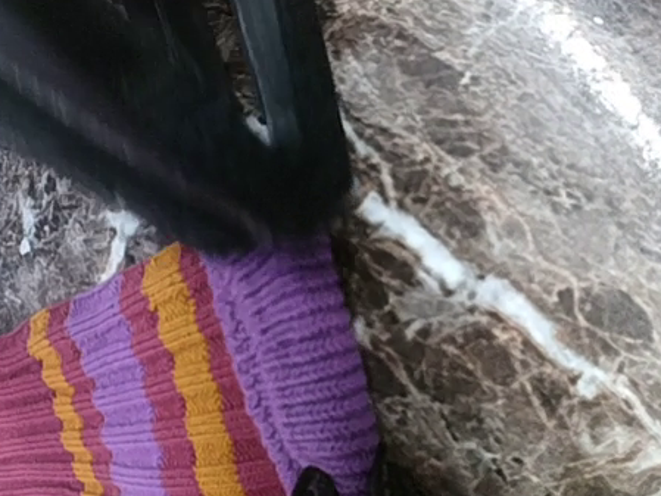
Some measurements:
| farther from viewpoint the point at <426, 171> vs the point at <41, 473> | the point at <41, 473> |
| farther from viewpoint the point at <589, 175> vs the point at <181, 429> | the point at <181, 429> |
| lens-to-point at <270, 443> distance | 4 inches |
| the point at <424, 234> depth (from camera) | 4 inches |
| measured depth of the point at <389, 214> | 4 inches |
